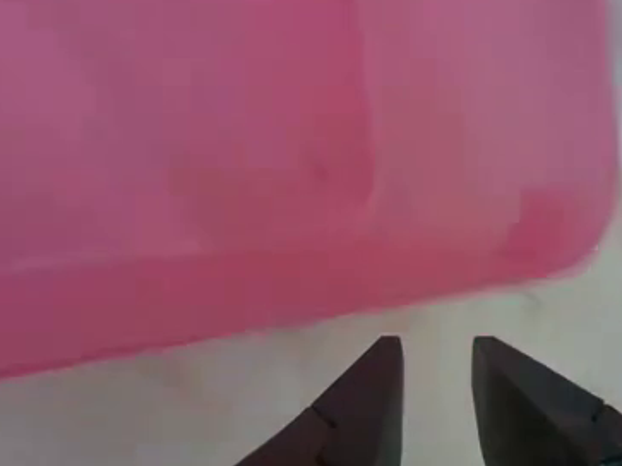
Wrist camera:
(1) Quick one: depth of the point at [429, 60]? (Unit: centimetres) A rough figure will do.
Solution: 16 centimetres.
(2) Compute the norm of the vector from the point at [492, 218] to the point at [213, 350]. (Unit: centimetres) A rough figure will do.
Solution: 9 centimetres.
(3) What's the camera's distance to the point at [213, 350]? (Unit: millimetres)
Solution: 132 millimetres.
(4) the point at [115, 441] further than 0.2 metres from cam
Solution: No.
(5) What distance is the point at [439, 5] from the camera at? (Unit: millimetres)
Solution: 164 millimetres.
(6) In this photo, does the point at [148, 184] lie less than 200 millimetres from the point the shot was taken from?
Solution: Yes.
